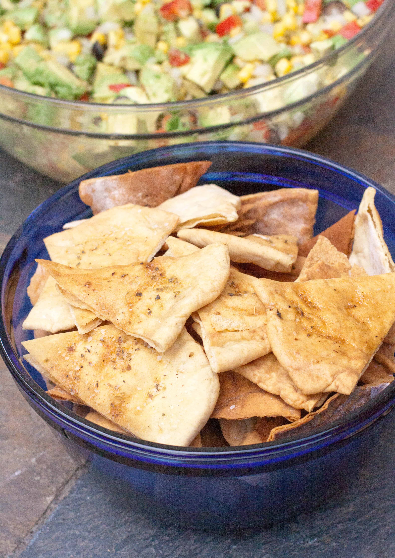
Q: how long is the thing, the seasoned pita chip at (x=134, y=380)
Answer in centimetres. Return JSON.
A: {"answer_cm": 7.1}
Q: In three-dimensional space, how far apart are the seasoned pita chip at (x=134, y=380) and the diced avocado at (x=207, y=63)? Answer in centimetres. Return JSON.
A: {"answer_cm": 24.5}
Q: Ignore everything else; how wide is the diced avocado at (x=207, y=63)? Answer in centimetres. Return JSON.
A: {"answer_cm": 2.0}
